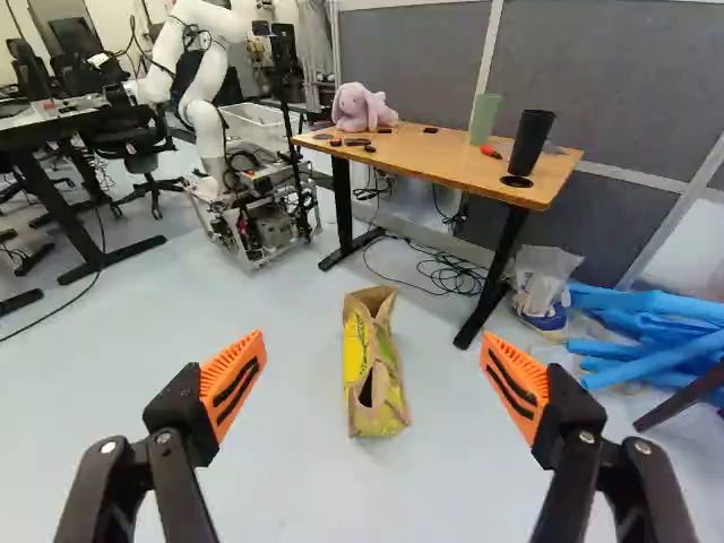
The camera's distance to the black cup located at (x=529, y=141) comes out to 30.0 inches.
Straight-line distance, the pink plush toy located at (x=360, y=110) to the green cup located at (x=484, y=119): 20.7 inches.
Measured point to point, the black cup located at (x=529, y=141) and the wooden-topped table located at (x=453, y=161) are 9.5 inches apart.
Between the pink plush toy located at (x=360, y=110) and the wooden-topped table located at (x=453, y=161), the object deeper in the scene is the pink plush toy.
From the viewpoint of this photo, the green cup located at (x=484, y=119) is 39.8 inches away.
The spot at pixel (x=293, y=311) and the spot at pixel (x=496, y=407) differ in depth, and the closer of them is the spot at pixel (x=496, y=407).
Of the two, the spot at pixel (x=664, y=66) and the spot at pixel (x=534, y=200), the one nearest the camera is the spot at pixel (x=534, y=200).
